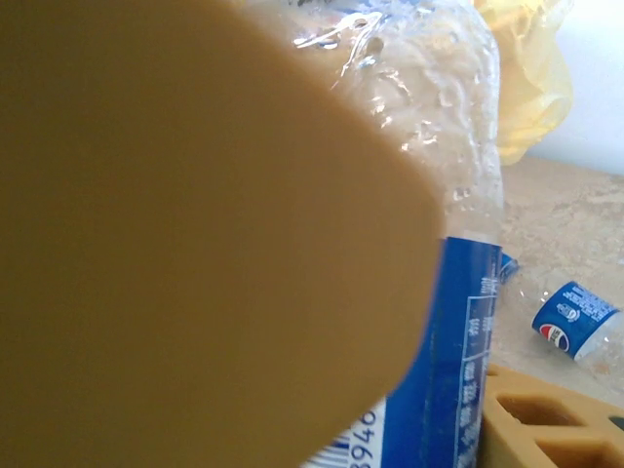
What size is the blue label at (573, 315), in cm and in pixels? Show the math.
True size: about 5.3 cm
Edges: (550, 341), (592, 295)
Size in the image = sqrt((592 - 550)^2 + (341 - 295)^2) = 62 px
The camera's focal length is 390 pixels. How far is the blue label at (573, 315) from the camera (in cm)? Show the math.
Distance from the camera = focal length * true size / size in the image = 390 * 5.3 / 62 = 33.3 cm
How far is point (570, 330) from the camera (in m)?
0.323
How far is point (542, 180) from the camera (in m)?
0.530
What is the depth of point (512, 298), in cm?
40.7
